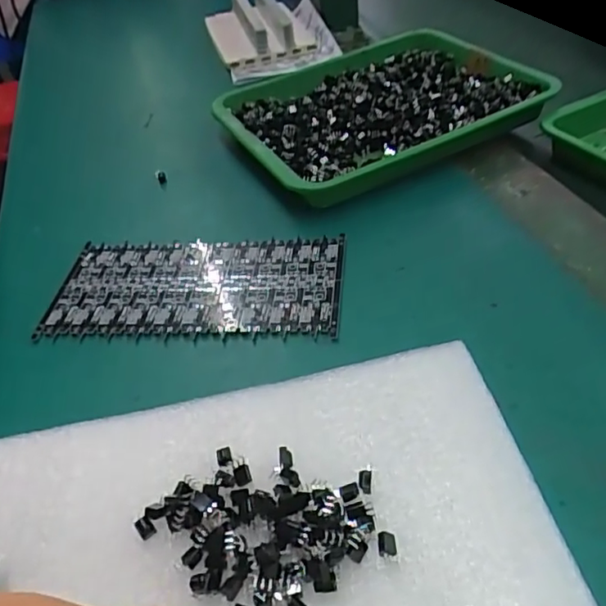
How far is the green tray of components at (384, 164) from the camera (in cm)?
43.2
